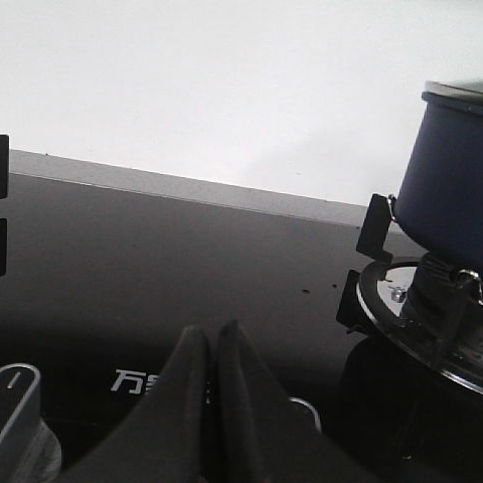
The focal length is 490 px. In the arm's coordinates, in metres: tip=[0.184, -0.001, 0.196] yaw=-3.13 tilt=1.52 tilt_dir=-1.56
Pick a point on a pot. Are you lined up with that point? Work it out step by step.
Pot: at (476, 192)
Spot straight below the gripper: below the image
Gap right in the image ≈ 0.135 m
Gap up in the image ≈ 0.146 m
Image right, in the arm's axes = (cos(yaw), sin(yaw)) = (cos(-3.13), sin(-3.13)) = (-1.000, -0.012)
Image up, in the arm's axes = (-sin(yaw), cos(yaw)) = (0.012, -1.000)
Move = gap right · image right + gap up · image up = 0.135 · (-1.000, -0.012) + 0.146 · (0.012, -1.000) = (-0.133, -0.148) m
Goal = tip + move = (0.184, -0.001) + (-0.133, -0.148) = (0.051, -0.149) m
Distance to move = √((-0.133)² + (-0.148)²) = 0.199 m
Lined up (within 0.02 m)? 0.199 ≥ 0.02, so no
